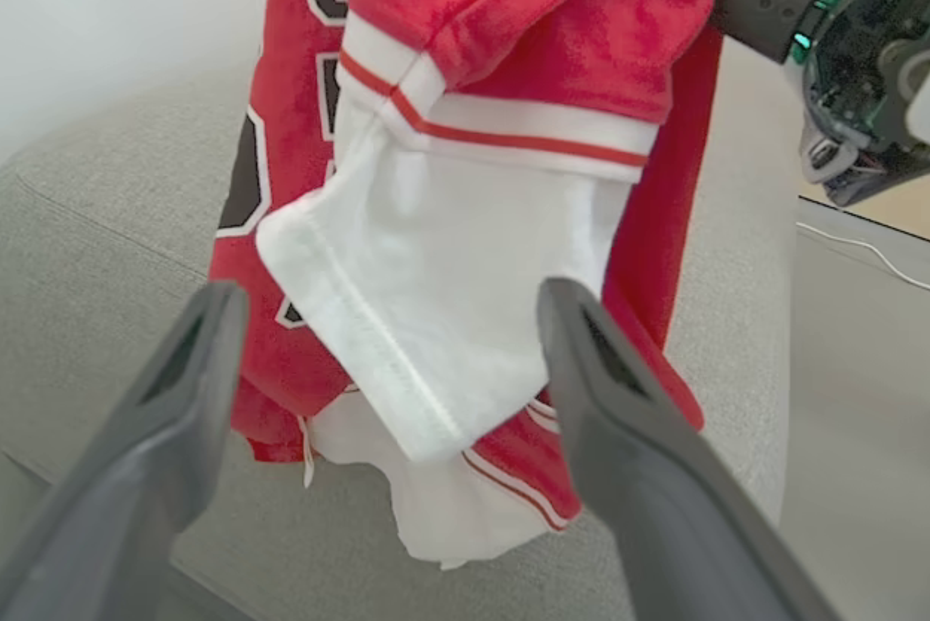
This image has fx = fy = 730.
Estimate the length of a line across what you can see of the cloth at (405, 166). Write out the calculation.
True span ≈ 14.3 cm
Edges: (241, 134), (686, 221)
Span in the image = √((686 − 241)² + (221 − 134)²) = 453 px
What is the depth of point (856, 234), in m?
1.498
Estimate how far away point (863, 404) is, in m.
1.023
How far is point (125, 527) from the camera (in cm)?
7.2
